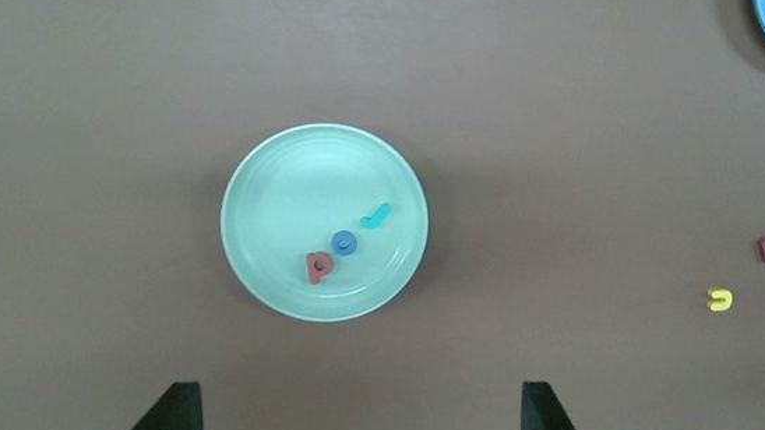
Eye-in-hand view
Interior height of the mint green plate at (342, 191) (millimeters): 20
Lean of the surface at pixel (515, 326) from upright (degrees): 90
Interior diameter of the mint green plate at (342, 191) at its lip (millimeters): 185
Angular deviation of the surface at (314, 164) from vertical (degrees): 86
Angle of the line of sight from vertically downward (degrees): 14
